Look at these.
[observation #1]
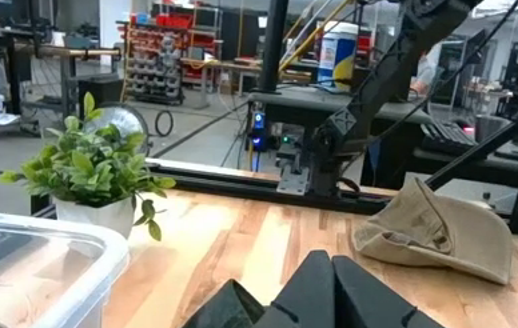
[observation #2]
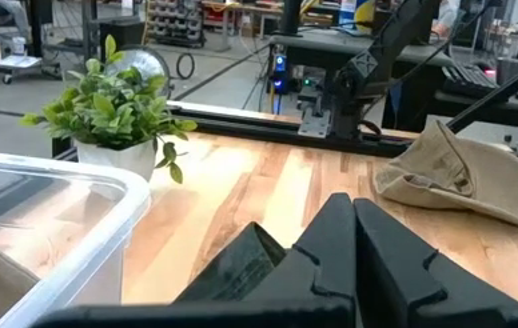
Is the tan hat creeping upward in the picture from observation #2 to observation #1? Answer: no
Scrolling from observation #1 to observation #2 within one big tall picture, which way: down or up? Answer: down
